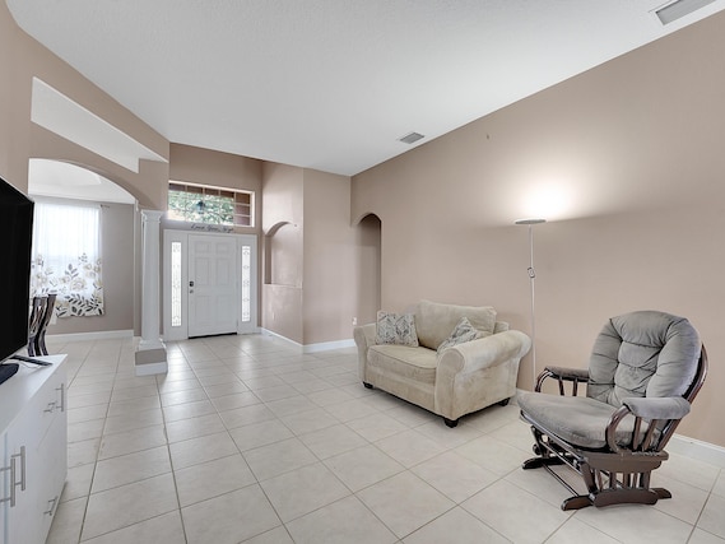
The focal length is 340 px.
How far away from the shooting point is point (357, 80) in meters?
2.99

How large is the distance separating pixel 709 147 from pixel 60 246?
8.77 metres

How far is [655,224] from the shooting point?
96.7 inches

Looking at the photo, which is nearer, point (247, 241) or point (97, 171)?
point (97, 171)

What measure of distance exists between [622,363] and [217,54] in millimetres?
3674

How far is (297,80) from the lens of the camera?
3.01 meters

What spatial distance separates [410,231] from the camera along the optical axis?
15.5 ft

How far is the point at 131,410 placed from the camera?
324 cm

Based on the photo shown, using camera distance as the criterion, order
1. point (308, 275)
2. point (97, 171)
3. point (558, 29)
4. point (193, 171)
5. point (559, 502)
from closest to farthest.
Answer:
point (559, 502)
point (558, 29)
point (97, 171)
point (308, 275)
point (193, 171)

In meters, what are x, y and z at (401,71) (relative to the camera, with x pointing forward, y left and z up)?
(2.84, -0.34, 1.68)

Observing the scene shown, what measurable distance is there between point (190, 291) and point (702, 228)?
23.4 ft

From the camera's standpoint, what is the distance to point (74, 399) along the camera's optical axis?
3.52 meters

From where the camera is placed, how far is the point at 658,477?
7.00 feet

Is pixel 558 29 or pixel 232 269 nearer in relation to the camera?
pixel 558 29

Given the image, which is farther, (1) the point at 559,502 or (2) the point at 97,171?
(2) the point at 97,171

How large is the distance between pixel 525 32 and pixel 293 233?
173 inches

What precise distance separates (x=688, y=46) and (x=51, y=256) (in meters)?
8.81

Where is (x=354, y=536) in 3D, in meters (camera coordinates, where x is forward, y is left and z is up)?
(1.68, 0.03, -1.30)

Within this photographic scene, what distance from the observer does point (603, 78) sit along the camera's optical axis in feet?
8.98

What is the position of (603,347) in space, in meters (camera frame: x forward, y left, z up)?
(2.30, -1.68, -0.52)

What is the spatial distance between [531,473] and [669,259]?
1.81 metres

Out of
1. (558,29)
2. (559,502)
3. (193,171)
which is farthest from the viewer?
(193,171)

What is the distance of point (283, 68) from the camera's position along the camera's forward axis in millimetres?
2825
